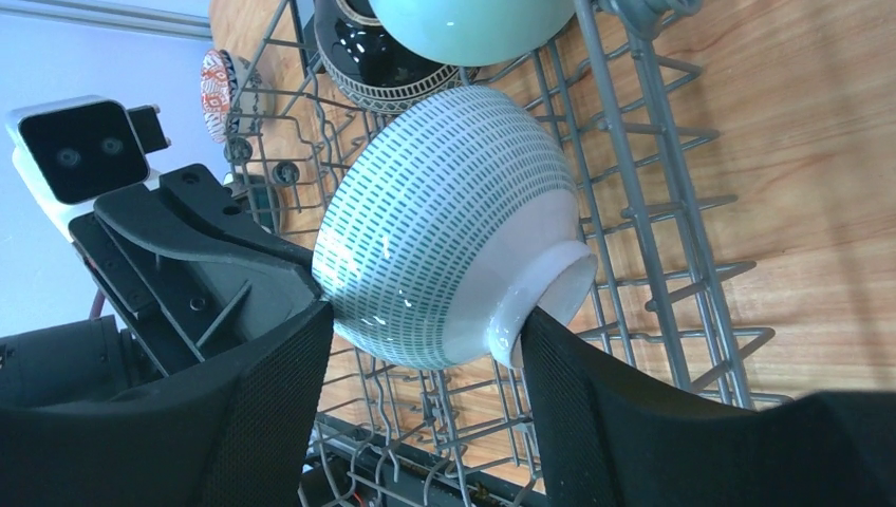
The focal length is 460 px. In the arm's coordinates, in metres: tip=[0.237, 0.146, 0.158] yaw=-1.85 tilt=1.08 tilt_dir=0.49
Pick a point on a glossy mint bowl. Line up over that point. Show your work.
Glossy mint bowl: at (449, 248)
Going straight down, the gripper lands at: (425, 310)
Gap right in the image ≈ 0.021 m
Gap up in the image ≈ 0.024 m
Image right, in the arm's axes = (cos(yaw), sin(yaw)) = (cos(-1.85), sin(-1.85)) = (-0.276, -0.961)
Image up, in the arm's axes = (-sin(yaw), cos(yaw)) = (0.961, -0.276)
Move = gap right * image right + gap up * image up = 0.021 * (-0.276, -0.961) + 0.024 * (0.961, -0.276) = (0.017, -0.027) m
Target = tip + move = (0.237, 0.146) + (0.017, -0.027) = (0.254, 0.119) m
Length of the move = sqrt(0.017^2 + (-0.027)^2) = 0.032 m
Lined up to begin with (within 0.02 m)? 0.032 >= 0.02, so no
